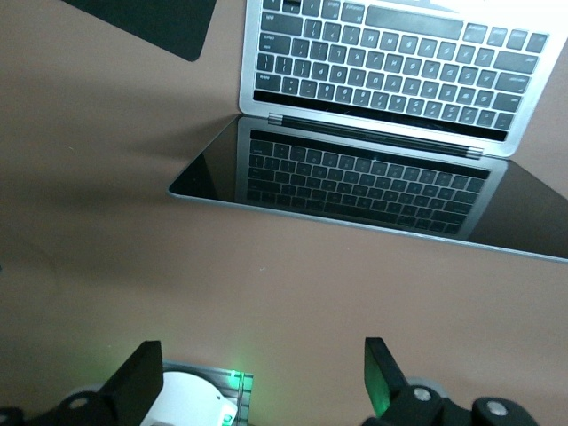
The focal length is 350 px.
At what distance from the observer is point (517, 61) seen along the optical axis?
331 mm

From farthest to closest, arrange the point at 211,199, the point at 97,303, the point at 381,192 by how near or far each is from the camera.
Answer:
1. the point at 97,303
2. the point at 381,192
3. the point at 211,199

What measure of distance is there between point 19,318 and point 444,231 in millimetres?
636

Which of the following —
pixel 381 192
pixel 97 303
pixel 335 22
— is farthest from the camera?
pixel 97 303

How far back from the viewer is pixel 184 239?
17.90 inches

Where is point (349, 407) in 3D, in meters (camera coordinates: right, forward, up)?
(0.105, 0.574, -0.321)

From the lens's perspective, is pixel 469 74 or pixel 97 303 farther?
pixel 97 303

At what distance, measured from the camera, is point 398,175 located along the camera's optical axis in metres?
0.295

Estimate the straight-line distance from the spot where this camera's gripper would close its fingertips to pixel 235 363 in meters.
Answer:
0.427

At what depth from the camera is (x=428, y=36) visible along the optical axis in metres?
0.328

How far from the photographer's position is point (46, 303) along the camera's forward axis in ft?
1.721

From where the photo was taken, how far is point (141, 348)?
139 millimetres

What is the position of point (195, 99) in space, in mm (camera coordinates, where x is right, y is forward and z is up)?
(-100, 377, 129)

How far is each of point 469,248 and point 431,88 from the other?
8.12 inches

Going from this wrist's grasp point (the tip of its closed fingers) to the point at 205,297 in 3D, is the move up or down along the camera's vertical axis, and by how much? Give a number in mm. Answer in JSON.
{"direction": "down", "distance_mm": 54}

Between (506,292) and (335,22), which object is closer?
(335,22)

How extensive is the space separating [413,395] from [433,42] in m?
0.333

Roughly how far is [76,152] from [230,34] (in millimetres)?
234

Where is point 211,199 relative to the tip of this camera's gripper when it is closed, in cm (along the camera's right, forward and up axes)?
(-3.4, 4.0, 7.3)

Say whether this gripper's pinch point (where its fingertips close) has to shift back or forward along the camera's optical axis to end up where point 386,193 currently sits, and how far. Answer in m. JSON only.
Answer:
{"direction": "forward", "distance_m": 0.094}

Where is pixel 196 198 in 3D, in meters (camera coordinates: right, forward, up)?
(-0.053, 0.201, 0.011)

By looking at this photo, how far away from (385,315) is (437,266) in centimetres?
10.2

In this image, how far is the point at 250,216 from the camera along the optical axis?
433 millimetres

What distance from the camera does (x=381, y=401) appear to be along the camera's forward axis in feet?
0.399

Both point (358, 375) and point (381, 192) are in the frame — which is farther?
point (358, 375)

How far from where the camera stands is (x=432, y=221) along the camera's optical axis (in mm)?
223

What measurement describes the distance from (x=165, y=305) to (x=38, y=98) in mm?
310
